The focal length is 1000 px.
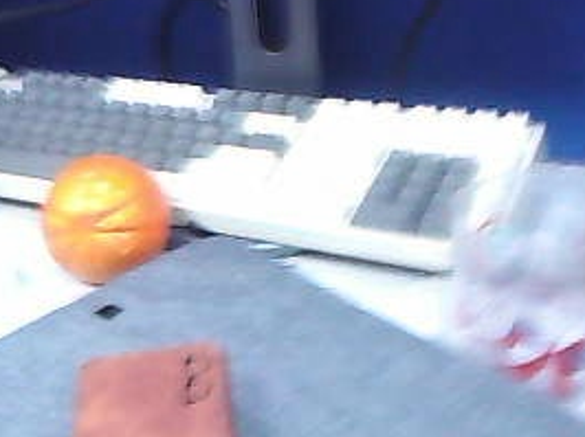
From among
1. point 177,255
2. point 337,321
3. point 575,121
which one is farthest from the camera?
point 575,121

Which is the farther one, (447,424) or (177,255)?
(177,255)

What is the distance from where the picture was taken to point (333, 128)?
66.3cm

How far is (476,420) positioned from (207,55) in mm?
444

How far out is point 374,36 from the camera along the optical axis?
709mm

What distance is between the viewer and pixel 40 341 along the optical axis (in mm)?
499

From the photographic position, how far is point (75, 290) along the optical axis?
1.936 ft

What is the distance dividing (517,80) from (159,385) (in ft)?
1.272

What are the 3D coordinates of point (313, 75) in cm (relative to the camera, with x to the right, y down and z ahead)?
(1.4, -10.1, 70.9)

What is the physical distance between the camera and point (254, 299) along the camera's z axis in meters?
0.512

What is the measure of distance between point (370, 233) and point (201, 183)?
12.0 centimetres

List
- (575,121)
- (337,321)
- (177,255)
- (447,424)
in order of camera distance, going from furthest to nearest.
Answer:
(575,121) > (177,255) > (337,321) > (447,424)

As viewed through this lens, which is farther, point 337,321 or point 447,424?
point 337,321

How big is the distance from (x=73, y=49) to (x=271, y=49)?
20.6 centimetres

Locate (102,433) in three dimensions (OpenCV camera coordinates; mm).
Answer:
(-73, 83, 378)

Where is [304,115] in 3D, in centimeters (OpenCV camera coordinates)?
(0.8, -7.0, 67.9)

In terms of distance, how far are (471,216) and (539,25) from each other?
167mm

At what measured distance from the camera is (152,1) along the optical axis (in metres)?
0.777

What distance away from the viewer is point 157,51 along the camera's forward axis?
0.800 m

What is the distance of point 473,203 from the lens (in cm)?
58.1

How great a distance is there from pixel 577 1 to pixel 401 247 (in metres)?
0.209

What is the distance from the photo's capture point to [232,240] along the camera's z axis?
573 millimetres

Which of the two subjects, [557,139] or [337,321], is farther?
[557,139]
